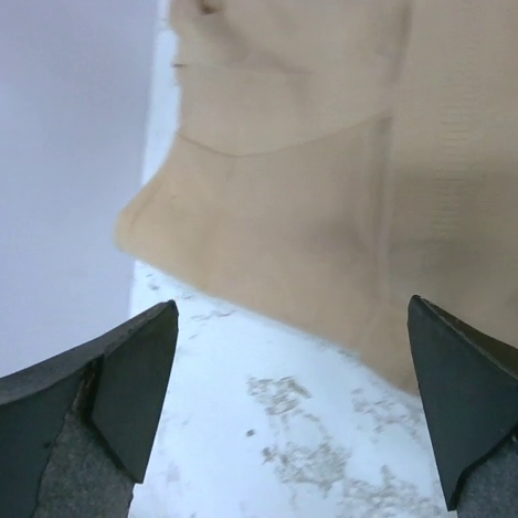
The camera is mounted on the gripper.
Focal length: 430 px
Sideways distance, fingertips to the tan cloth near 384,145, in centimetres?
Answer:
right by 4.2 centimetres
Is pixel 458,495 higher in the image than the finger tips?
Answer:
no
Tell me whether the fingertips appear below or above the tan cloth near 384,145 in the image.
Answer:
below
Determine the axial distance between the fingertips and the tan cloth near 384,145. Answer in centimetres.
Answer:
~8.3 centimetres
